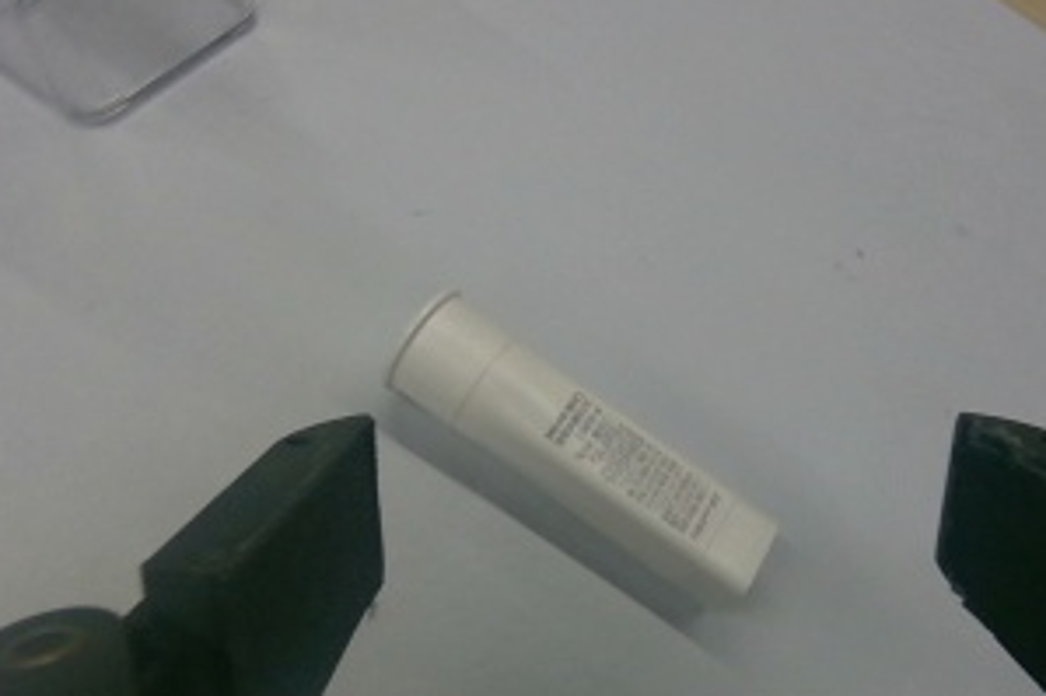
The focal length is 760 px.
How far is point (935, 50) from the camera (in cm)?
27.3
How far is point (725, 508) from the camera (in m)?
0.160
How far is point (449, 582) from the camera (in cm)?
16.1
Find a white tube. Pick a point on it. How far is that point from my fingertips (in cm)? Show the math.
Where the fingertips would meet: pixel (649, 455), depth ~ 11.2 cm
White tube: pixel (697, 533), depth ~ 15.6 cm
Forward = object depth - fingertip depth = 15.6 - 11.2 = 4.4 cm
Right of the fingertips ~ 1.3 cm
Down from the fingertips ~ 1.8 cm
Straight-line distance = sqrt(forward**2 + right**2 + down**2) = sqrt(4.4**2 + 1.3**2 + 1.8**2) = 4.9 cm
